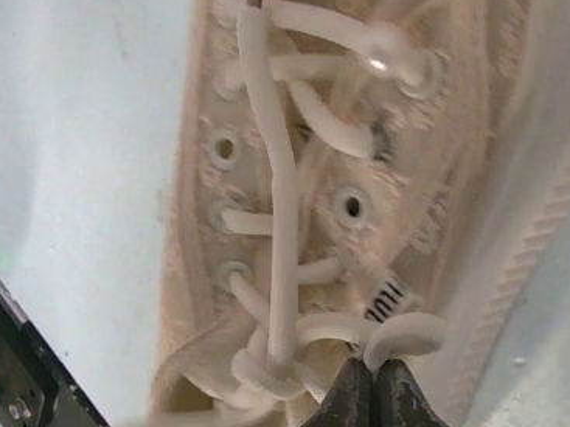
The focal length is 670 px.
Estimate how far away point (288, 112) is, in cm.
14.3
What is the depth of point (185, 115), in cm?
15.5
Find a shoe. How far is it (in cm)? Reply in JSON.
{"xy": [415, 72], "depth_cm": 12.3}
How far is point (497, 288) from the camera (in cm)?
16.7
